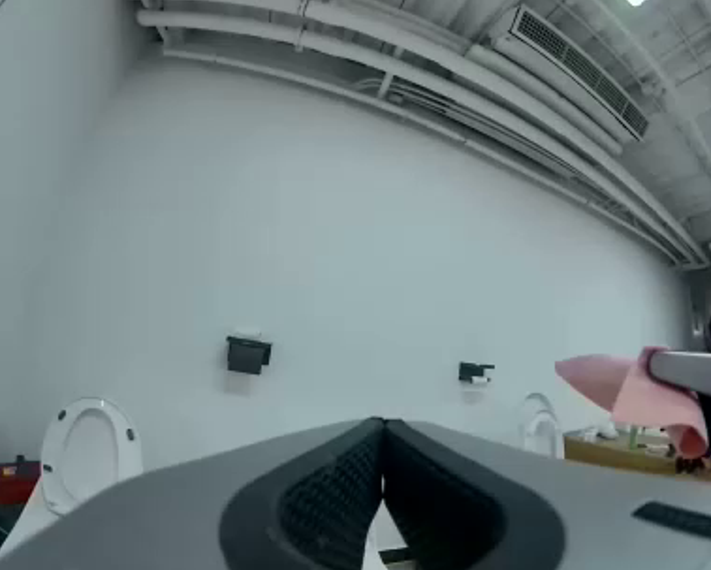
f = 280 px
<question>What's the depth to point x=377, y=251? No need to be exact. Reply in plain English.</question>
<answer>I'd say 1.4 m.</answer>
<question>Is the distance from the camera to point x=642, y=298 greater than the distance to point x=328, y=339?</question>
<answer>yes</answer>
<question>Give me the direct distance from point x=422, y=281 to point x=328, y=339. No need to be exact. Reply in plain English.</question>
<answer>Around 0.6 m, point to point.</answer>
<question>How far away from the viewer does point x=143, y=164 sit? No need to be exact. Reply in plain English.</question>
<answer>Point x=143, y=164 sits about 1.2 m away.</answer>
